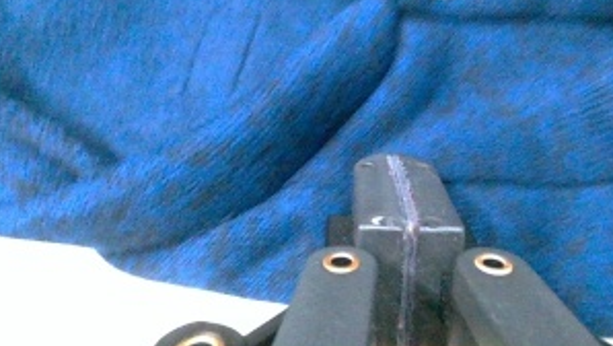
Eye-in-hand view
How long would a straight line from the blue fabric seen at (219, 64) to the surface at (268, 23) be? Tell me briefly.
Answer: Roughly 2.1 cm.
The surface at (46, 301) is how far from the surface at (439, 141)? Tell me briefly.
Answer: Around 11.6 cm, point to point.
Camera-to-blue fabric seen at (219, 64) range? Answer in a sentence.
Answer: It's about 14.6 cm away.
